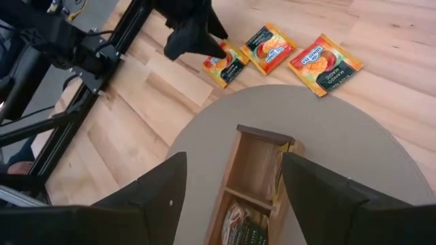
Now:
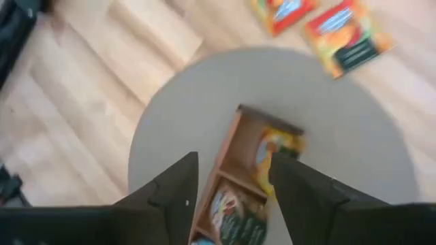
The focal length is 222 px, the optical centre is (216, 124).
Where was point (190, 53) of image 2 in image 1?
[203, 99]
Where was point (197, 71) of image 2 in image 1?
[209, 112]
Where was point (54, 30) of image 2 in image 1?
[108, 100]
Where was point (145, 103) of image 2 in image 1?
[169, 144]
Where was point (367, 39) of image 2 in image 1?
[340, 64]
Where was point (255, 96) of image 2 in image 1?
[257, 124]
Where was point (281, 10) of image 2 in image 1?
[269, 56]
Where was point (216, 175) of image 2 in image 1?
[224, 194]
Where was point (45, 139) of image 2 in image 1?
[90, 186]
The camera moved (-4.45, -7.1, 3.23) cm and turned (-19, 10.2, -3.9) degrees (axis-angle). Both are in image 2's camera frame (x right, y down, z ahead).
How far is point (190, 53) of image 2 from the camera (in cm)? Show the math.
Same point in image 1: (203, 99)
Lens distortion: small
Without the rotation = (203, 99) rotated by (19, -10.2, 3.9) degrees = (163, 14)
Shift in y = 14 - 53 = -39 px
Pixels from centre = 14 - 124 = -110 px
Depth = (focal length * move down - pixels from centre * move ahead) / shift = (222 * (-7.1) - (-110) * 3.23) / (-39) = (-1576.2 - (-355.3)) / (-39) = -1220.9 / (-39) = 31.3 cm
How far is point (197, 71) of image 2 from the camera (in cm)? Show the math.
Same point in image 1: (209, 112)
Lens distortion: small
Without the rotation = (209, 112) rotated by (19, -10.2, 3.9) degrees = (170, 31)
Shift in y = 31 - 71 = -40 px
Pixels from centre = 31 - 124 = -93 px
Depth = (focal length * move down - pixels from centre * move ahead) / shift = (222 * (-7.1) - (-93) * 3.23) / (-40) = (-1576.2 - (-300.39)) / (-40) = -1275.81 / (-40) = 31.9 cm
